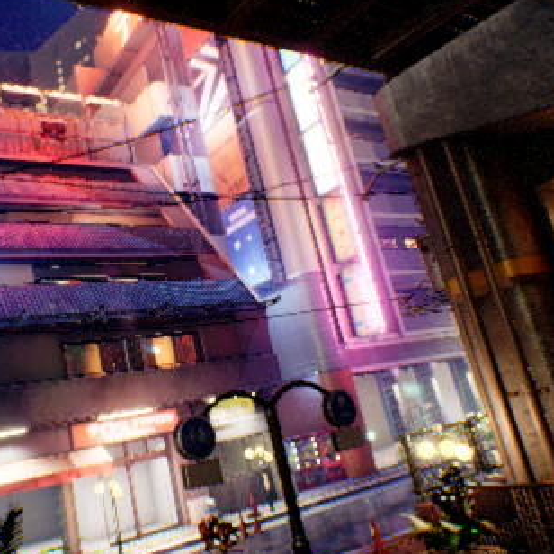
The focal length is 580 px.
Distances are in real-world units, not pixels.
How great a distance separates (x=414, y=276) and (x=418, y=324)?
8.77 ft

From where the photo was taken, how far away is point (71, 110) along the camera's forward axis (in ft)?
135

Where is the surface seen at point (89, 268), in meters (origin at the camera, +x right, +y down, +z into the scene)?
(-7.68, -0.33, 22.32)

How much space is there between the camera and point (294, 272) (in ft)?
90.3

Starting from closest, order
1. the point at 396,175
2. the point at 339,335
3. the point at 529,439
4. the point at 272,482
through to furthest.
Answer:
the point at 529,439 < the point at 272,482 < the point at 339,335 < the point at 396,175

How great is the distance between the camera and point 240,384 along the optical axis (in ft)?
70.7

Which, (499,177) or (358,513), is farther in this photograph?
(358,513)

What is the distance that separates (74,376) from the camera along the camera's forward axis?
1912cm

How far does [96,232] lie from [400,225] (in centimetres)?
1677

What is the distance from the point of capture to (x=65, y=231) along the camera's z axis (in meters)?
21.9

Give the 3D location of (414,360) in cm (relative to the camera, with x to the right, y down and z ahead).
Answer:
(634, 407, 2981)

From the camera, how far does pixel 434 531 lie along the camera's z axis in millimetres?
9967

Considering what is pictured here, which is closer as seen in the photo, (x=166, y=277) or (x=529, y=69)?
(x=529, y=69)

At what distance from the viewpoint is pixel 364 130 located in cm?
3565

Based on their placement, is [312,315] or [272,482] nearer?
[272,482]

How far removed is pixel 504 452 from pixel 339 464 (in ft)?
46.5

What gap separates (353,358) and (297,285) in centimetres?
414

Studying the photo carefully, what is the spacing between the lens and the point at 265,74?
1169 inches

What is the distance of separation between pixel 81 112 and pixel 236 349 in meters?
24.7

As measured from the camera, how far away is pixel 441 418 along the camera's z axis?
29.8m

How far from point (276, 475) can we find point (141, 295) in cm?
870

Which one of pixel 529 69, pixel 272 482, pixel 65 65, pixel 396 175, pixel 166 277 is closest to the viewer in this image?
pixel 529 69

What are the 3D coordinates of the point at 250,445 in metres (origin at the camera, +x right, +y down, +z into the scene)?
(-1.23, 6.88, 23.76)
